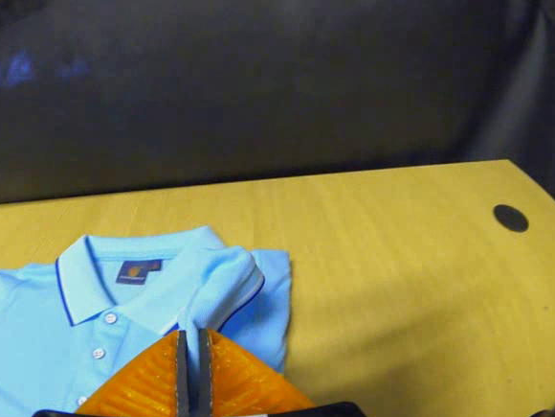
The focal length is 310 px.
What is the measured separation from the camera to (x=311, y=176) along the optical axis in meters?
0.396

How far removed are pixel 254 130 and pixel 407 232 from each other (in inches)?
8.43

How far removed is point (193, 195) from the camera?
362mm

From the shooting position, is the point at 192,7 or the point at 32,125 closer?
the point at 192,7

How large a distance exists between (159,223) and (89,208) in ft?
0.369

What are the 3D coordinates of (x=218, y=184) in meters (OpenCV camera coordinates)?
(-0.075, -0.035, 0.384)

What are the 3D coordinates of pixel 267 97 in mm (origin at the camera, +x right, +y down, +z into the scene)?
(-6, -139, 320)

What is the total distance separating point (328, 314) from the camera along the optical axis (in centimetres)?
22.6

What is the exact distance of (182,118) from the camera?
31.6 centimetres

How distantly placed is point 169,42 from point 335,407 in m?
0.339

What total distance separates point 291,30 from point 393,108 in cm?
17.2

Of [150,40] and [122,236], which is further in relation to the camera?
[122,236]

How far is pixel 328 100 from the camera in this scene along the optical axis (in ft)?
1.102

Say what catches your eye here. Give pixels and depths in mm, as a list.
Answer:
- wooden table [422,297]: 235 mm
- light-blue polo shirt [39,335]: 173 mm

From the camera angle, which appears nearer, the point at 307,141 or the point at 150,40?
the point at 150,40

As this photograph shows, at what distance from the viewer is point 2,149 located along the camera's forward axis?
0.273m

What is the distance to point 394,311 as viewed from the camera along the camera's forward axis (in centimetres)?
22.7

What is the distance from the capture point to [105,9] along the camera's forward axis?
0.683ft
